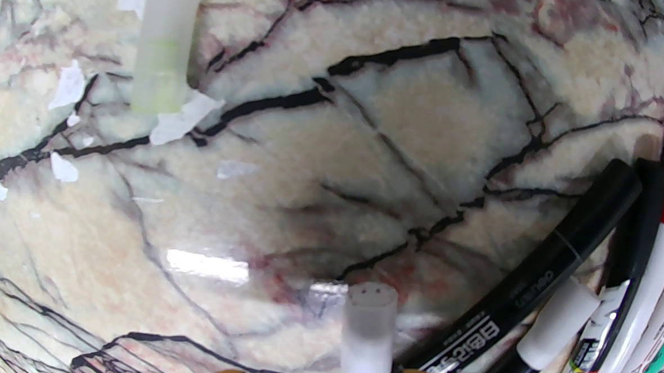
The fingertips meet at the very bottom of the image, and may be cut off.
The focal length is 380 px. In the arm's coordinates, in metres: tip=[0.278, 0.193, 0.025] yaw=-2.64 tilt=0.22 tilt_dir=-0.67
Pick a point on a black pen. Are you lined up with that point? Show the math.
Black pen: pixel (616, 187)
Going straight down, the gripper lands at: (337, 322)
Offset right in the picture ≈ 0.083 m
Offset up in the picture ≈ 0.043 m
Picture right, in the arm's axes = (cos(yaw), sin(yaw)) = (cos(-2.64), sin(-2.64)) = (-0.877, -0.481)
Picture up, in the arm's axes = (-sin(yaw), cos(yaw)) = (0.481, -0.877)
Move = offset right × picture right + offset up × picture up = 0.083 × (-0.877, -0.481) + 0.043 × (0.481, -0.877) = (-0.052, -0.078) m
New position = tip + move = (0.278, 0.193) + (-0.052, -0.078) = (0.226, 0.115) m
Length of the move = √((-0.052)² + (-0.078)²) = 0.094 m
Lined up (within 0.02 m)? 0.094 ≥ 0.02, so no
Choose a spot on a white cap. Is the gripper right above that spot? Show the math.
White cap: pixel (371, 304)
Going straight down, the gripper lands at: (337, 322)
Offset right in the picture ≈ 0.010 m
Offset up in the picture ≈ 0.009 m
Picture right, in the arm's axes = (cos(yaw), sin(yaw)) = (cos(-2.64), sin(-2.64)) = (-0.877, -0.481)
Picture up, in the arm's axes = (-sin(yaw), cos(yaw)) = (0.481, -0.877)
Move = offset right × picture right + offset up × picture up = 0.010 × (-0.877, -0.481) + 0.009 × (0.481, -0.877) = (-0.004, -0.013) m
New position = tip + move = (0.278, 0.193) + (-0.004, -0.013) = (0.274, 0.180) m
Length of the move = √((-0.004)² + (-0.013)²) = 0.014 m
Lined up (within 0.02 m)? 0.014 < 0.02, so yes
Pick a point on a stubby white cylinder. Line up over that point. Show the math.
Stubby white cylinder: pixel (171, 3)
Going straight down, the gripper lands at: (337, 322)
Offset right in the picture ≈ -0.047 m
Offset up in the picture ≈ 0.093 m
Picture right, in the arm's axes = (cos(yaw), sin(yaw)) = (cos(-2.64), sin(-2.64)) = (-0.877, -0.481)
Picture up, in the arm's axes = (-sin(yaw), cos(yaw)) = (0.481, -0.877)
Move = offset right × picture right + offset up × picture up = -0.047 × (-0.877, -0.481) + 0.093 × (0.481, -0.877) = (0.086, -0.059) m
New position = tip + move = (0.278, 0.193) + (0.086, -0.059) = (0.364, 0.134) m
Length of the move = √(0.086² + (-0.059)²) = 0.104 m
Already lined up (within 0.02 m)? 0.104 ≥ 0.02, so no
